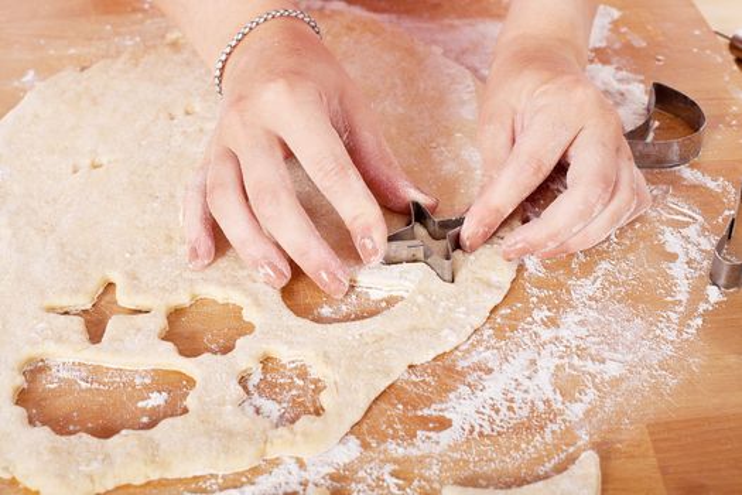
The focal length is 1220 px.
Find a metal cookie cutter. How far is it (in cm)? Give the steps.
Position in the image: (727, 260)
Endpoints: (722, 287), (741, 187)
Size in pixels = √((741 − 722)² + (287 − 187)²) = 102 px
Physical size ≈ 4.7 cm
Depth = focal length × physical size / size in pixels = 1220 × 4.7 / 102 = 56.2 cm
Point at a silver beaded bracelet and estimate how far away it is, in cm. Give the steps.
Position in the image: (252, 28)
Endpoints: (214, 68), (300, 10)
Size in pixels = √((300 − 214)² + (68 − 10)²) = 104 px
Physical size ≈ 5.3 cm
Depth = focal length × physical size / size in pixels = 1220 × 5.3 / 104 = 62.2 cm
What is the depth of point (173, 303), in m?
0.563
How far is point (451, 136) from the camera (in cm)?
64.5
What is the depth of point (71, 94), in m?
0.678
